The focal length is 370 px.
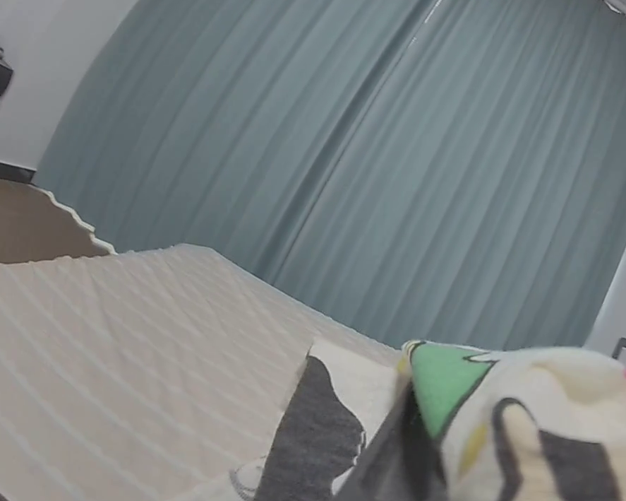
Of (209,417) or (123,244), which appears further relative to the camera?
(123,244)

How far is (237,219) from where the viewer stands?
6.173ft

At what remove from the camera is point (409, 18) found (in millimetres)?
1717

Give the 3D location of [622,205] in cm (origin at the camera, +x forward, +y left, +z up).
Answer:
(160.1, -175.2, 18.7)

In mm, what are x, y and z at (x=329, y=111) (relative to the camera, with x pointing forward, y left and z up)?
(1802, -56, 693)

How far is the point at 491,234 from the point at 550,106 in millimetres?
831

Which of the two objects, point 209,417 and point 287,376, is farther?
point 287,376

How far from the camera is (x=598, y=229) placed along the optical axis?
5.369 ft

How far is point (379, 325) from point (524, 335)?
0.782 metres

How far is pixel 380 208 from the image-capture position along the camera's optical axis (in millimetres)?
1800

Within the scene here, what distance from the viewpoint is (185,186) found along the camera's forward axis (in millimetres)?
1911

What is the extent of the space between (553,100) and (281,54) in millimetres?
1553

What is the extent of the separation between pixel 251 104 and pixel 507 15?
1.558m

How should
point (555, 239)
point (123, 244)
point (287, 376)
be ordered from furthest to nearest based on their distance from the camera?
point (123, 244) > point (555, 239) > point (287, 376)

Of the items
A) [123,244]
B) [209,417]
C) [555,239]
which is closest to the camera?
[209,417]

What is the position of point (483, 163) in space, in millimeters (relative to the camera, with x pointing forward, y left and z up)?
(1709, -862, 437)

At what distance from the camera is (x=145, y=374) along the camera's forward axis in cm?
68.0

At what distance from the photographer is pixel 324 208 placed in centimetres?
183.9

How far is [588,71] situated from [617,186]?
752 millimetres

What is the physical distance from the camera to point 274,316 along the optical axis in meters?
1.291

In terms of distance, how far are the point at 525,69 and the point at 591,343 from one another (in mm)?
1642

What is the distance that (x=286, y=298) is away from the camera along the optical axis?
5.118ft
